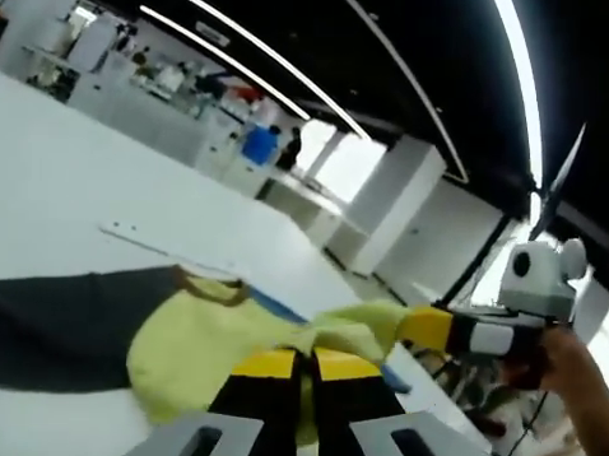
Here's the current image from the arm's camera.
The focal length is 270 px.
Is point (488,37) in excess of 1.2 m from the lens? Answer: Yep.
depth check: point (324,233) vs point (233,107), which is farther Answer: Point (233,107).
does point (222,340) exceed 0.2 m in distance from the camera Answer: Yep.
